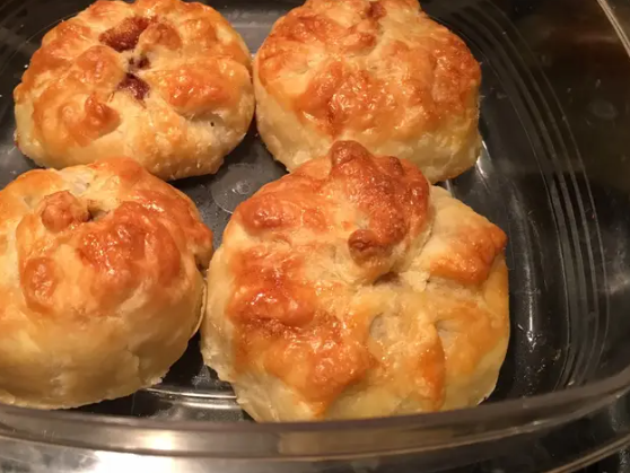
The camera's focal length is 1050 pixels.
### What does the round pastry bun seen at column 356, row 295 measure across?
About 0.090 metres across.

